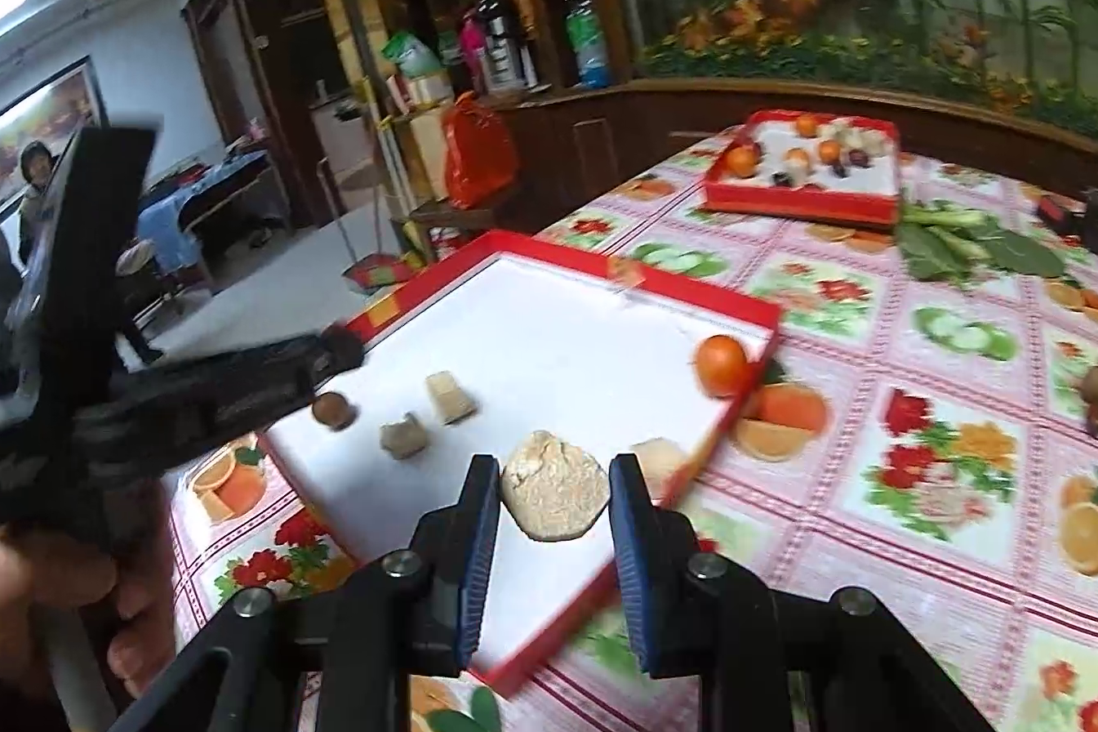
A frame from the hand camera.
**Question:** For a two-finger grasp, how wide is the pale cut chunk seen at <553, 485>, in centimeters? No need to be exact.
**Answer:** The breadth of the pale cut chunk seen at <553, 485> is about 3 cm.

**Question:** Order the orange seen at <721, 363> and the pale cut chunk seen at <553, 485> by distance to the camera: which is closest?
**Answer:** Looking at the orange seen at <721, 363> and the pale cut chunk seen at <553, 485>, the camera sits closer to the pale cut chunk.

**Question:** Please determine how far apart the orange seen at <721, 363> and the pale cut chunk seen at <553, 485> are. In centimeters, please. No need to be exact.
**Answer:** The actual distance between the orange seen at <721, 363> and the pale cut chunk seen at <553, 485> is close to 16 cm.

